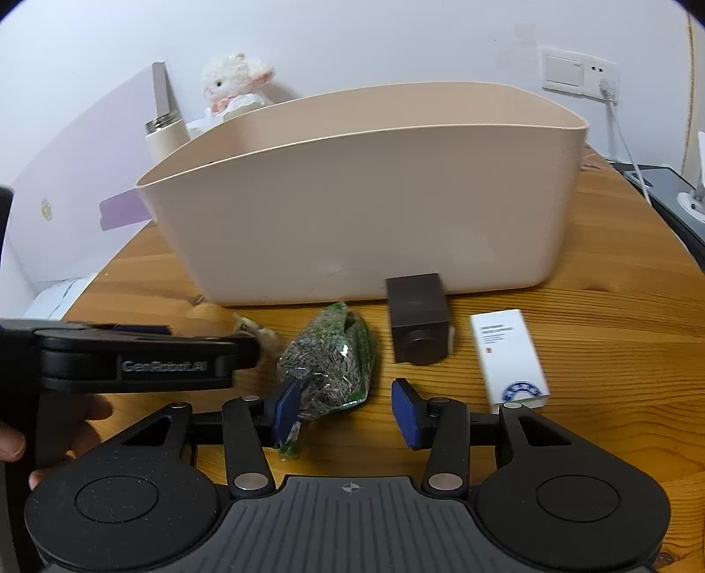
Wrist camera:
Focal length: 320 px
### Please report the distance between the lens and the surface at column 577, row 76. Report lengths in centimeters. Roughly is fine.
38 cm from the camera.

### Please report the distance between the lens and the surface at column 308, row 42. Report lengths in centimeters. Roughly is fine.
46 cm from the camera.

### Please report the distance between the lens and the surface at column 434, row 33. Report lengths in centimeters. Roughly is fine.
41 cm from the camera.

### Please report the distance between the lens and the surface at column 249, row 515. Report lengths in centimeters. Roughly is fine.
5 cm from the camera.

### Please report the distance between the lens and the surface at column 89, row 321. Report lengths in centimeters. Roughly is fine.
28 cm from the camera.

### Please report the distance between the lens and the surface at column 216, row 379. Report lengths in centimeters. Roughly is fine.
12 cm from the camera.

